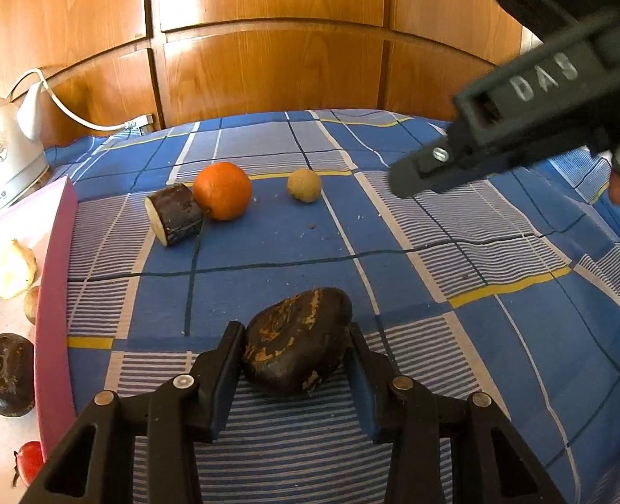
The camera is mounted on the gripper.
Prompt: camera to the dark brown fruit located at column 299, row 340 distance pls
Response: 8.8 centimetres.

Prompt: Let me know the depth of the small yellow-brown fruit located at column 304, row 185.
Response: 20.0 centimetres.

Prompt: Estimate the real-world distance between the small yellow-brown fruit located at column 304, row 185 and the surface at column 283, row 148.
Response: 11.0 centimetres.

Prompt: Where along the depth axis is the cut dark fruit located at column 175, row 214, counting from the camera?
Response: 15.1 centimetres.

